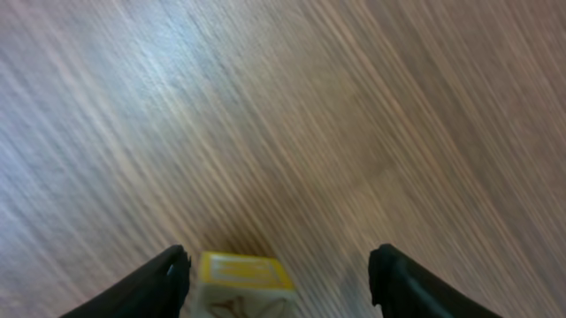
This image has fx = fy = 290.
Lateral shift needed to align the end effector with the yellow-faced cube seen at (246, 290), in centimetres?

left: 1.0

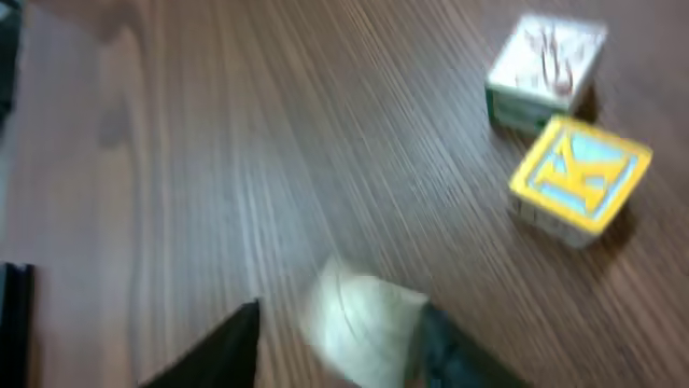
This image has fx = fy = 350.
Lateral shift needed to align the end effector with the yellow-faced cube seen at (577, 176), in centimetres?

right: 7.3

